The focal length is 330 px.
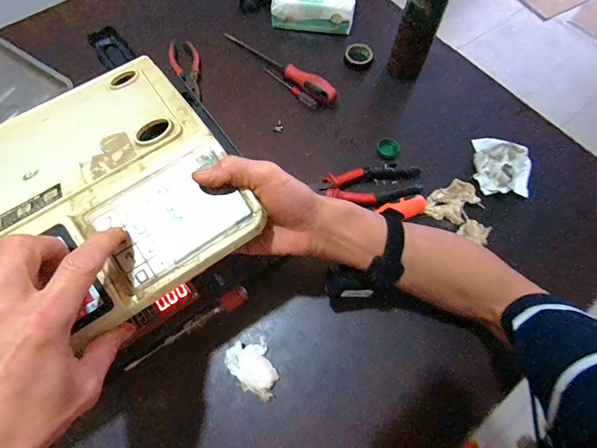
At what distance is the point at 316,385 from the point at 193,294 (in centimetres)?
18.1

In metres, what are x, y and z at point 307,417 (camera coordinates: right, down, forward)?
(0.011, 0.222, 0.384)

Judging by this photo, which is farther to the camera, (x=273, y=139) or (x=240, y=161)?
(x=273, y=139)

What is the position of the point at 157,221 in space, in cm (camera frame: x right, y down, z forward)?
(-11.5, -0.2, 27.3)

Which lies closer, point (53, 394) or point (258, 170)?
point (53, 394)

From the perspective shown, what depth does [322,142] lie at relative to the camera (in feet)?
1.851

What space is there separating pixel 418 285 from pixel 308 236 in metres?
0.137

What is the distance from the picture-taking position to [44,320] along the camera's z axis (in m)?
0.192

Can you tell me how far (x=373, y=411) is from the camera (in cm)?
38.7

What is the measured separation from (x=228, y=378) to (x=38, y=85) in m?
0.521

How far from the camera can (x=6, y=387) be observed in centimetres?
17.9

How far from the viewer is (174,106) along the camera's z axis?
33.7 centimetres

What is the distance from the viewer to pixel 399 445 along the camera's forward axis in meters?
0.371

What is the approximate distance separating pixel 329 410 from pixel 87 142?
1.272 ft

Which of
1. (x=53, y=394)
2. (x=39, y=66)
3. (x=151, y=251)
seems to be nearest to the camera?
(x=53, y=394)

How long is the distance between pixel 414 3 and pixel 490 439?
1.397 meters

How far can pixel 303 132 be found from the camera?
0.573 m

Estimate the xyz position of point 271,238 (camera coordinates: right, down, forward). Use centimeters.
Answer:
(-2.6, 1.4, 31.5)

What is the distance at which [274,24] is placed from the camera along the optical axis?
0.606m

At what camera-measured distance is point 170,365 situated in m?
0.404

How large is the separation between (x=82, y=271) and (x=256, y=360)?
0.779 feet

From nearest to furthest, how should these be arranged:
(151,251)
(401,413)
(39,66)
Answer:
1. (151,251)
2. (401,413)
3. (39,66)

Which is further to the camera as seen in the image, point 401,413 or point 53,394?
point 401,413
